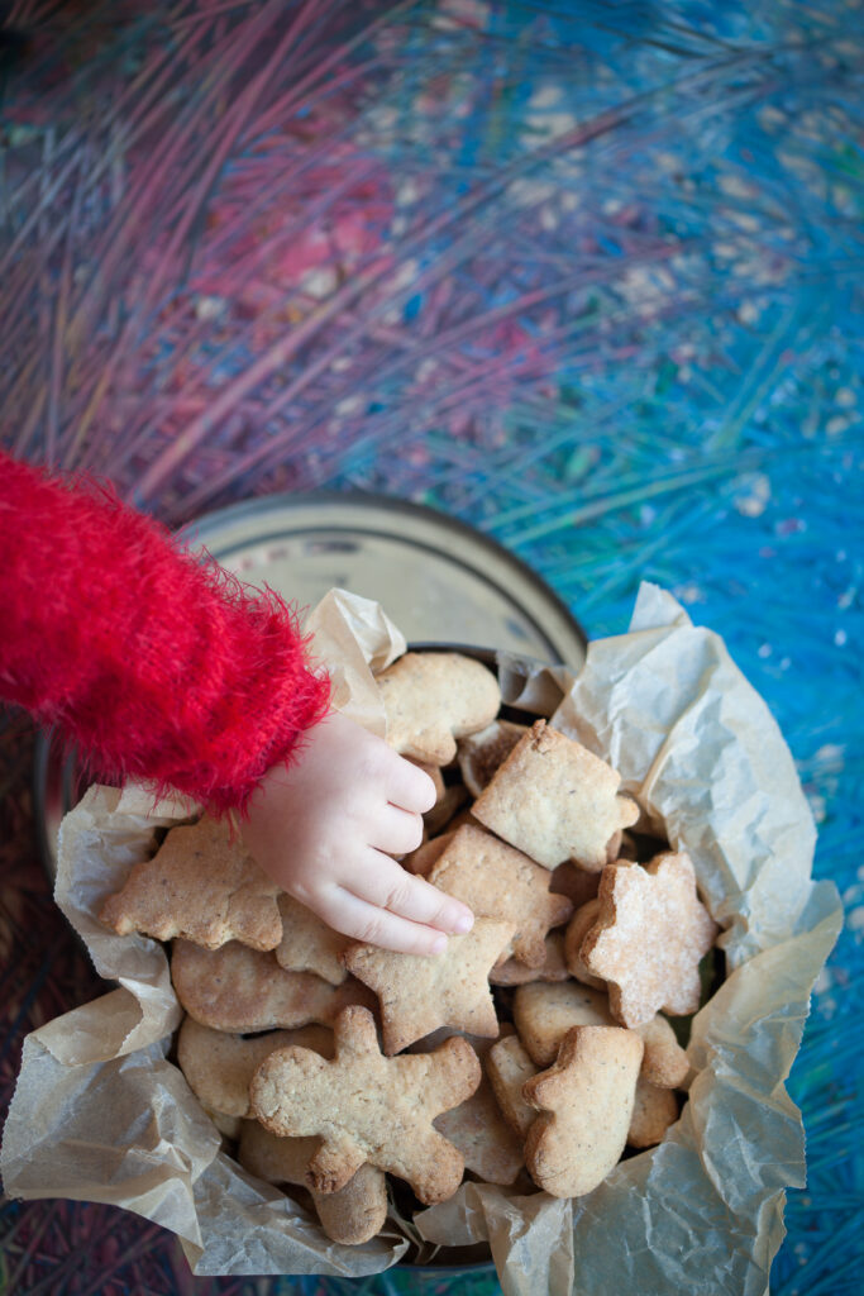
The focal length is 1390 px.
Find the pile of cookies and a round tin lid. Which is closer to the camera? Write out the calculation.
Pile of cookies: pixel (463, 1015), depth ≈ 40.1 cm
Round tin lid: pixel (376, 568), depth ≈ 50.5 cm
Compare the depths: 40.1 < 50.5
Closer: pile of cookies
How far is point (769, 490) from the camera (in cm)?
55.9
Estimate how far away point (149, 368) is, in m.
0.553
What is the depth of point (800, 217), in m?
0.574
